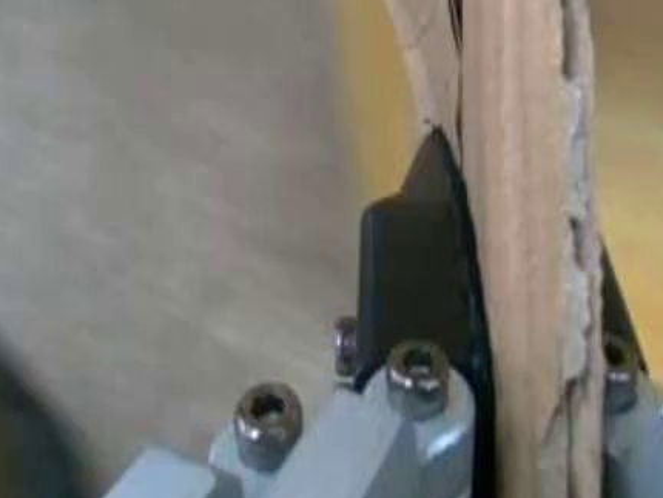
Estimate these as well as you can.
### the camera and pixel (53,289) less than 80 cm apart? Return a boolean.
true

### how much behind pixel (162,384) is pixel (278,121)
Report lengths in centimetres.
10.2 cm

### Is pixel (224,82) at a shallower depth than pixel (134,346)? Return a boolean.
false

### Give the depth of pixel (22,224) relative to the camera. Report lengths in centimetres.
66.6 cm

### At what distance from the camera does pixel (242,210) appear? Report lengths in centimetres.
64.0 cm

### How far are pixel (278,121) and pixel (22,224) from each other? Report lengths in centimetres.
22.8 cm

